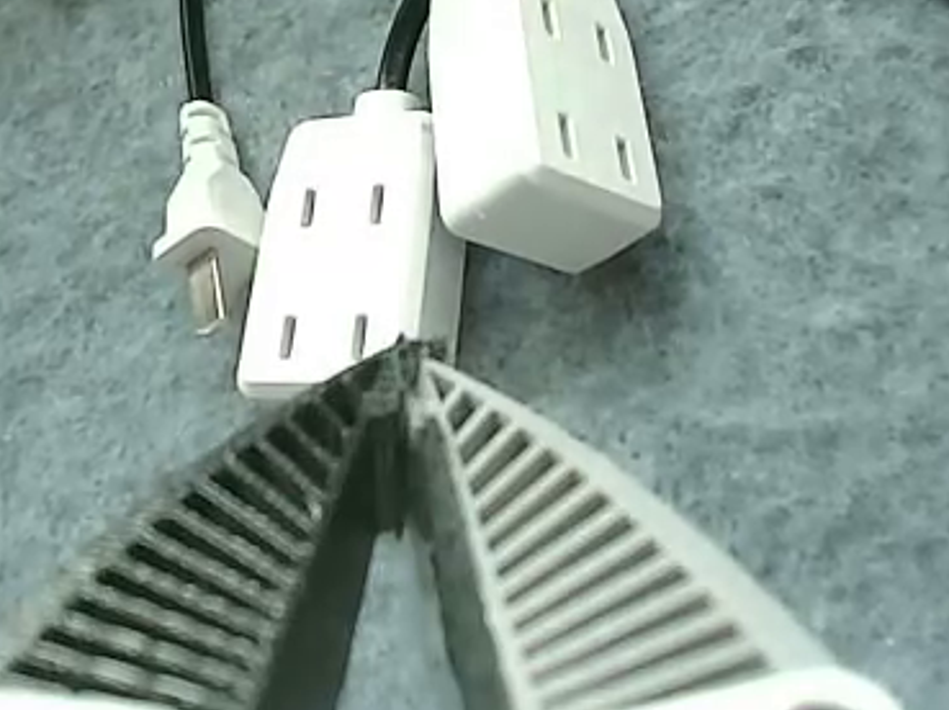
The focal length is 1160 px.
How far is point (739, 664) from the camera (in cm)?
8.0
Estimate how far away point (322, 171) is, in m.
0.188
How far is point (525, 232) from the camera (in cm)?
16.7
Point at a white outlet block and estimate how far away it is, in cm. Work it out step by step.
Pixel: (343, 240)
Endpoints: (261, 234), (462, 265)
Size in pixels = √((462 - 261)² + (265 - 234)²) = 203 px
Physical size ≈ 3.3 cm
Depth = focal length · physical size / size in pixels = 1160 · 3.3 / 203 = 18.9 cm
